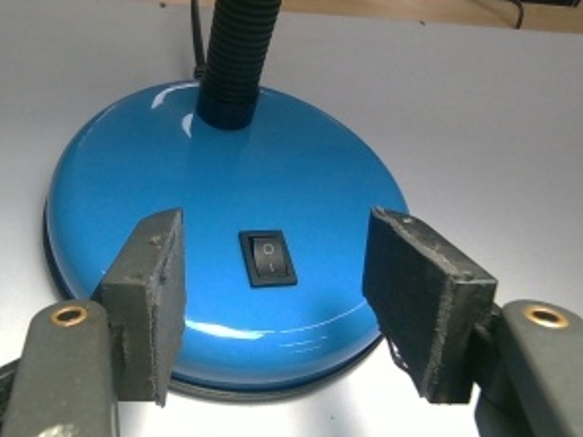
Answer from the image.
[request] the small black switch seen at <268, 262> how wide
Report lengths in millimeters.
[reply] About 15 millimeters across.
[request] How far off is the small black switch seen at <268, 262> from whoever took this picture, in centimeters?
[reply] 13.5 centimeters, roughly.
